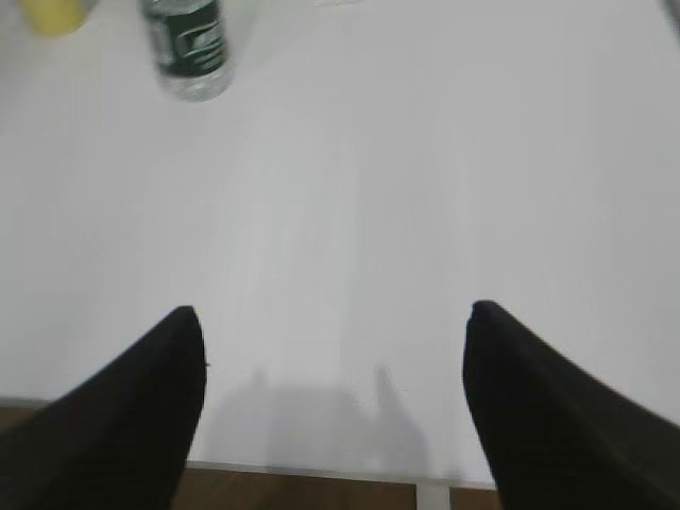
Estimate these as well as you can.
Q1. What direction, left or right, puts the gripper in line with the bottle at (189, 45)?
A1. left

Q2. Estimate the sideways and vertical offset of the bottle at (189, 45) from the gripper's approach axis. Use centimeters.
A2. Left: 10.2 centimeters and up: 4.1 centimeters.

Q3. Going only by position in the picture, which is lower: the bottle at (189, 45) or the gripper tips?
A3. The gripper tips.

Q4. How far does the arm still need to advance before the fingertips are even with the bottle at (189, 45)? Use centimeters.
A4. About 31.0 centimeters.

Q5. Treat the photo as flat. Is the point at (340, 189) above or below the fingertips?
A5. Above.

